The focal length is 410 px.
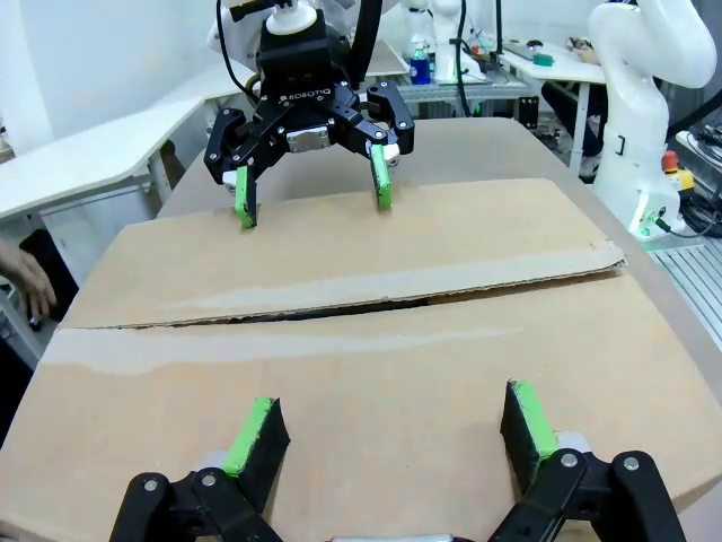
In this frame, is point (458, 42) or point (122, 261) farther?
point (458, 42)

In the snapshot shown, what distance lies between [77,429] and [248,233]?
165 mm

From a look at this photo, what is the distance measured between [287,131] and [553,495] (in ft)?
0.914

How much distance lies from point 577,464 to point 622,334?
11.6 cm

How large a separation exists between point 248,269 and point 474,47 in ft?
6.477

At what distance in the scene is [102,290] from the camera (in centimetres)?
22.6

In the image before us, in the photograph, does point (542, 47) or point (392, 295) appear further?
point (542, 47)

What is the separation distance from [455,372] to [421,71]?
1542mm

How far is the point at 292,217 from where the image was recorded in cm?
27.6

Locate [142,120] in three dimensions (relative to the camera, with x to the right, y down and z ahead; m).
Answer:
(-0.611, -0.439, 0.973)

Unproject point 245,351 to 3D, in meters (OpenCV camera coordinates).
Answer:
(-0.054, 0.035, 0.185)

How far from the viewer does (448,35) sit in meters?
1.358

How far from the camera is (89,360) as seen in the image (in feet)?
0.589

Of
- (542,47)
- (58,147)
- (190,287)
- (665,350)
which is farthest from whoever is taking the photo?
(542,47)

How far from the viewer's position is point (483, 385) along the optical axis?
161 millimetres

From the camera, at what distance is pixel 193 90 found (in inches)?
69.29

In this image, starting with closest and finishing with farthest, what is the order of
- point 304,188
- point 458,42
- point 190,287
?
point 190,287, point 304,188, point 458,42

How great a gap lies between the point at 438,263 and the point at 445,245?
0.061ft

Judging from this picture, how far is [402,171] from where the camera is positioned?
541 mm

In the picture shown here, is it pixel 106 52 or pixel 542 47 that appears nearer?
pixel 106 52

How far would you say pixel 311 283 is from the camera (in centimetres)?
21.9

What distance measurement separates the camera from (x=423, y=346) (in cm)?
18.1

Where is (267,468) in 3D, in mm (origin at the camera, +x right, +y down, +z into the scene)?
(-30, 62, 121)
